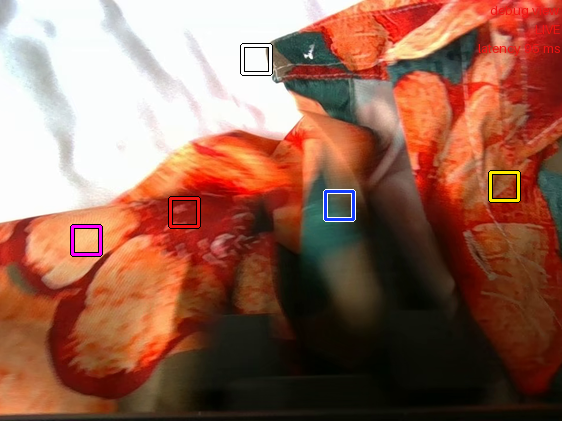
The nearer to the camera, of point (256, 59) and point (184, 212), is point (184, 212).
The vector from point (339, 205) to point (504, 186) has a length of 6.7 centimeters.
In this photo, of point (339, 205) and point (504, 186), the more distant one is point (504, 186).
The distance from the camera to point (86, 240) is 11.5 centimeters.
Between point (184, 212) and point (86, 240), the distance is 3.1 centimeters.
